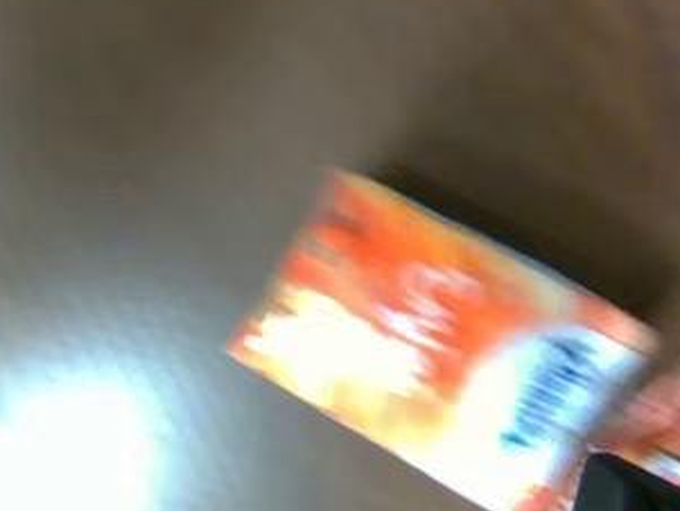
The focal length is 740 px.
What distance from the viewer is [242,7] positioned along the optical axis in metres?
0.194

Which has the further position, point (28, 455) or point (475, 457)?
point (28, 455)

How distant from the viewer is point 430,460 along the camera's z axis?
0.556 feet

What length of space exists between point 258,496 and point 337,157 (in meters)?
0.096

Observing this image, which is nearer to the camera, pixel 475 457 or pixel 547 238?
pixel 475 457

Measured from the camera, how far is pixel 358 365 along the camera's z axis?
0.553 feet

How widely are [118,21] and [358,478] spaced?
142mm

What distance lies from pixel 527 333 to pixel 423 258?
0.085 ft

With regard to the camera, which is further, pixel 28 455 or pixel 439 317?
pixel 28 455

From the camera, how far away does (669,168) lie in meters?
0.187

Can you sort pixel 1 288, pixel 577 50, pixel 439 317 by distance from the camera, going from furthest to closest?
pixel 1 288 → pixel 577 50 → pixel 439 317

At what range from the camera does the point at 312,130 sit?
0.640 ft

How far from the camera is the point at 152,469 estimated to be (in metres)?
0.209

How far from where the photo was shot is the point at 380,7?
0.625ft

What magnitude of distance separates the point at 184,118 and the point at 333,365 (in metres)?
0.080

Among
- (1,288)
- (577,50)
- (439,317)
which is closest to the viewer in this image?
(439,317)

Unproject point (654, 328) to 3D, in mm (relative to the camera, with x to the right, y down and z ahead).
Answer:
(72, 17, 190)

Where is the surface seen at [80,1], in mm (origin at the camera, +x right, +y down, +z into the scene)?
(-73, -73, 199)

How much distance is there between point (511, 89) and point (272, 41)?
0.199 feet

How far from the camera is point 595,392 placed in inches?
6.54

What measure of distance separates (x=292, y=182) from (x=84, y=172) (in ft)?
0.200

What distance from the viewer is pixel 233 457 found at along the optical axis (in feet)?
0.674

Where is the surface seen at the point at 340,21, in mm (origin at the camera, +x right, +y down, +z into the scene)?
(-1, -60, 192)
